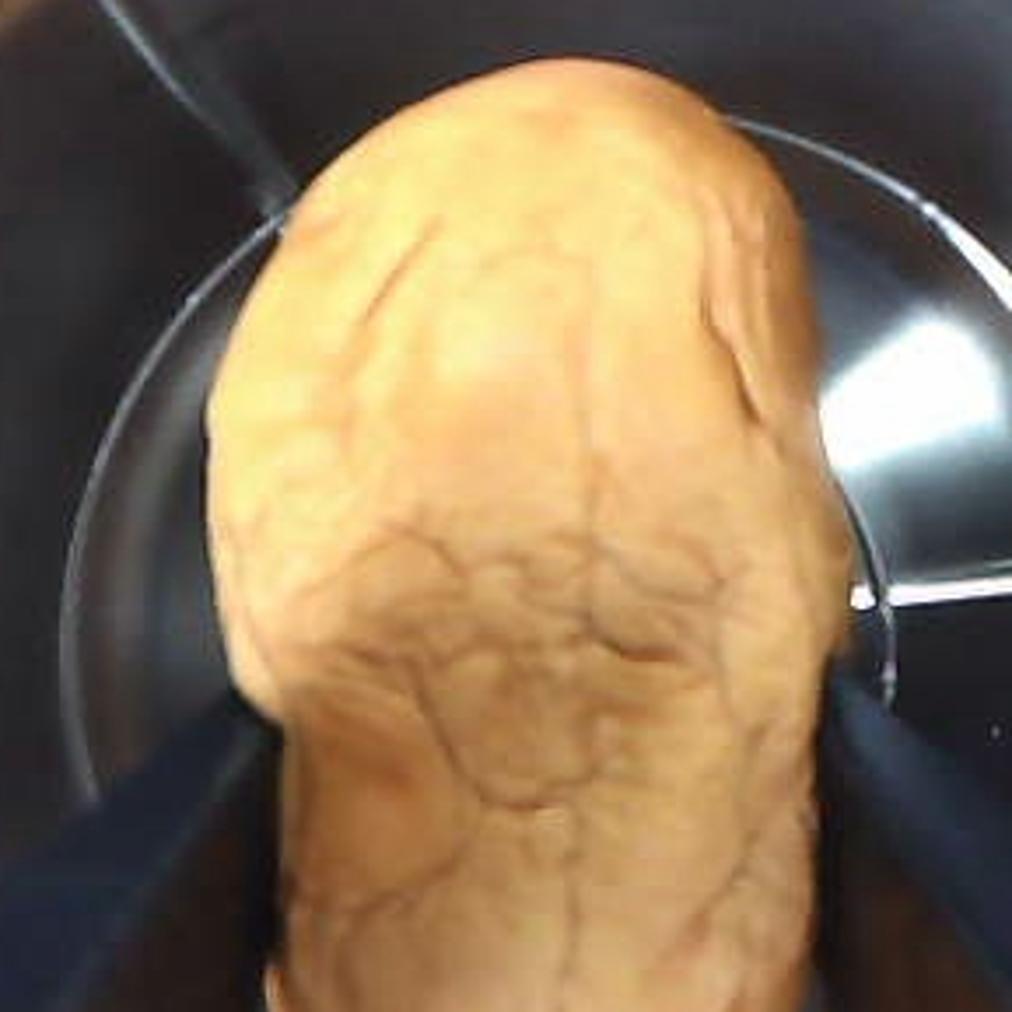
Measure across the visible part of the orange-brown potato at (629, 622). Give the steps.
Actual size ≈ 4.4 cm
Opposite edges: (232, 675), (850, 594)
Size in pixels = √((850 - 232)² + (675 - 594)²) = 623 px
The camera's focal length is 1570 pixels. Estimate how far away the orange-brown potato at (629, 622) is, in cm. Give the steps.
Distance from the camera = focal length · actual size / size in pixels = 1570 · 4.4 / 623 = 11.1 cm
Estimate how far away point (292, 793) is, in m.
0.108
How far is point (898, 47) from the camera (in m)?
0.144
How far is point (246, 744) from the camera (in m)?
0.107
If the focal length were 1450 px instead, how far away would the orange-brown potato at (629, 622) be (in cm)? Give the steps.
Distance from the camera = focal length · actual size / size in pixels = 1450 · 4.4 / 623 = 10.2 cm
